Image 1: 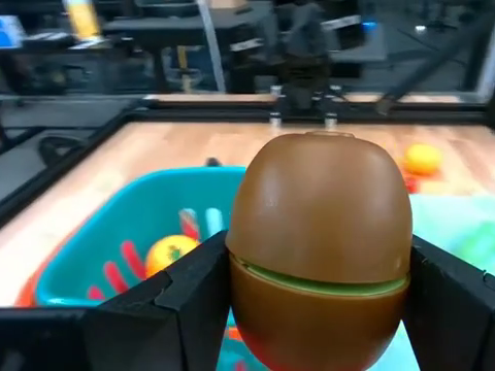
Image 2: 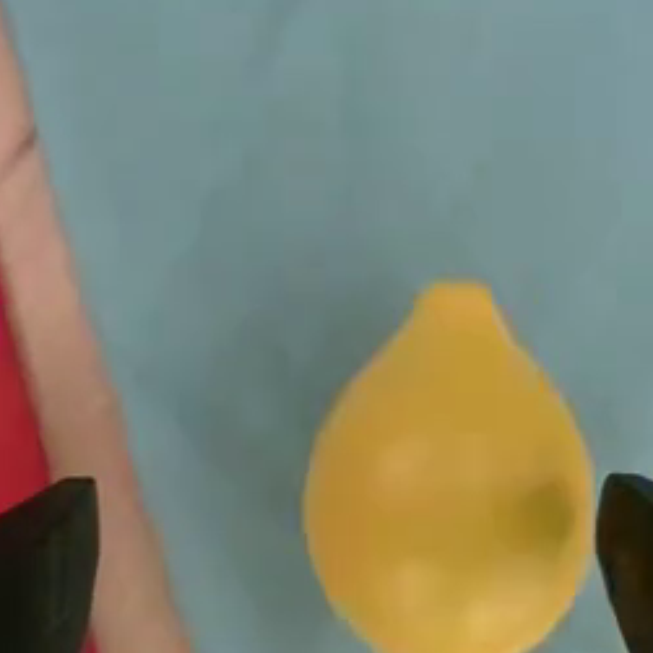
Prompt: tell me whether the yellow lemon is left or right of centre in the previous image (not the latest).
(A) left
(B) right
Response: A

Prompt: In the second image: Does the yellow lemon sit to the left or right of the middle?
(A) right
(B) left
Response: A

